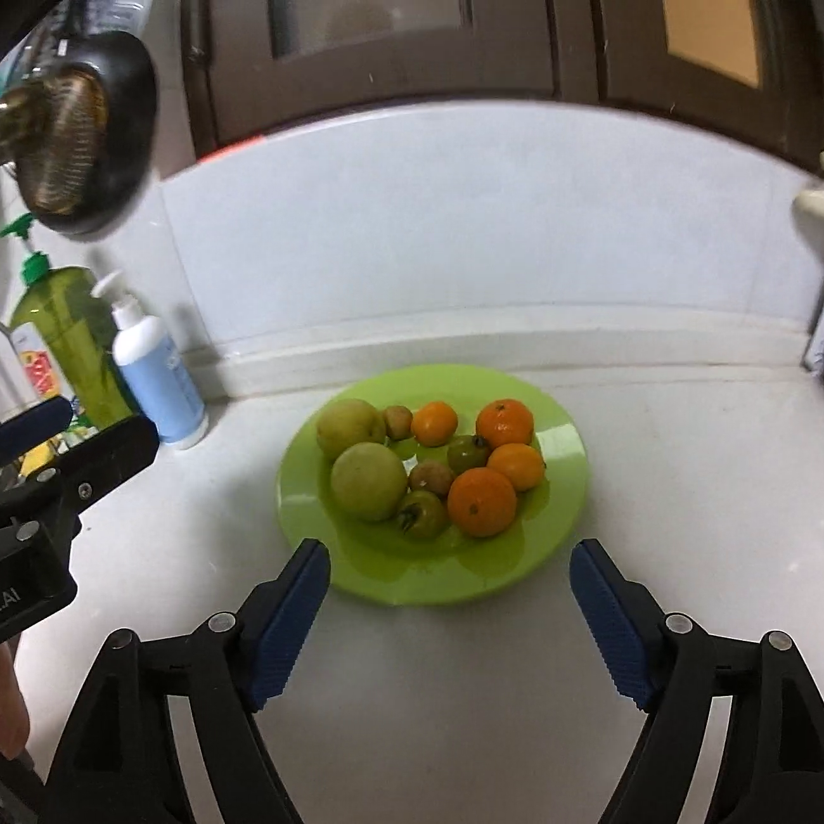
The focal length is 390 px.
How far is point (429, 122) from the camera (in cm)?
22.8
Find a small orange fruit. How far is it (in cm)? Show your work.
Location: (481, 496)
Edges: (482, 467), (482, 537)
Size in pixels = 537 - 467 = 70 px
Physical size ≈ 4.0 cm
Distance = focal length · physical size / size in pixels = 390 · 4.0 / 70 = 22.3 cm
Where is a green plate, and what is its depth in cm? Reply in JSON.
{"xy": [379, 565], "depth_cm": 21.9}
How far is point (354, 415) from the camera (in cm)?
26.6
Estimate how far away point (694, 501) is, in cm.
24.4
